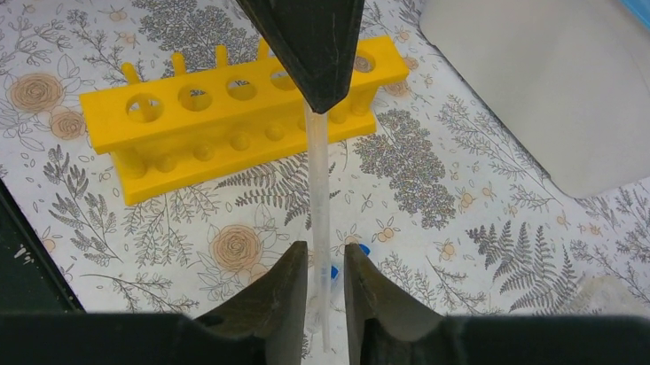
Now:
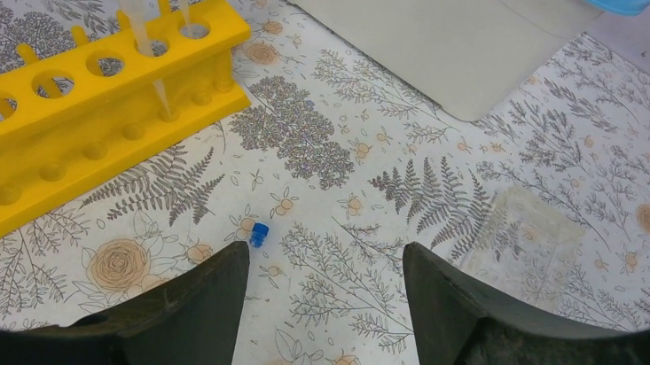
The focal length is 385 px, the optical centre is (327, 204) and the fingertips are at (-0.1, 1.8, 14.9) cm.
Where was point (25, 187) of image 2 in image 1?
[180, 160]
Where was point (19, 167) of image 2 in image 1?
[181, 143]
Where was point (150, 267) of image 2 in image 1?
[261, 258]
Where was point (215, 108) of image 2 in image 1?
[347, 128]
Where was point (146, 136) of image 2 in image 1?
[284, 140]
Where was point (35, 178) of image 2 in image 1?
[188, 154]
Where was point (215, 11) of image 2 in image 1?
[381, 49]
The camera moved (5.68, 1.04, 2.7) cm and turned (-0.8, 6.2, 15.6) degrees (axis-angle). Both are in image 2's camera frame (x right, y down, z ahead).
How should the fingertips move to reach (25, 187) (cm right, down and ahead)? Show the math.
Match in image 1: (180, 160)
Lens distortion: small
Without the rotation = (180, 160) rotated by (0.8, -6.2, -15.6) degrees = (123, 201)
Shift in x = 123 - 25 = 98 px
Pixels from centre = 123 - 327 = -204 px
Depth = (focal length * move right - pixels from centre * move ahead) / shift = (385 * 5.68 - (-204) * 2.7) / 98 = (2186.8 - (-550.8)) / 98 = 2737.6 / 98 = 27.9 cm
Right of the camera ≈ -22.2 cm
Down from the camera ≈ -1.3 cm
From the fingertips = (right, down, depth) - fingertips = (-22.2, -1.3, 27.9) - (-0.1, 1.8, 14.9) = (-22.1, -3.1, 13.0) cm
Between the fingers? no
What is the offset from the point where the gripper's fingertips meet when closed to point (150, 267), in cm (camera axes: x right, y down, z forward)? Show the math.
Match in image 1: (261, 258)
Lens distortion: small
Without the rotation = (261, 258) rotated by (0.8, -6.2, -15.6) degrees = (235, 276)
Shift in x = 235 - 150 = 85 px
Pixels from centre = 235 - 327 = -92 px
Depth = (focal length * move right - pixels from centre * move ahead) / shift = (385 * 5.68 - (-92) * 2.7) / 85 = (2186.8 - (-248.4)) / 85 = 2435.2 / 85 = 28.6 cm
Right of the camera = (x - centre x) * depth / focal length = (150 - 327) * 28.6 / 385 = -13.1 cm
Down from the camera = (y - centre y) * depth / focal length = (267 - 204) * 28.6 / 385 = 4.7 cm
From the fingertips = (right, down, depth) - fingertips = (-13.1, 4.7, 28.6) - (-0.1, 1.8, 14.9) = (-13.0, 2.9, 13.7) cm
Between the fingers? no
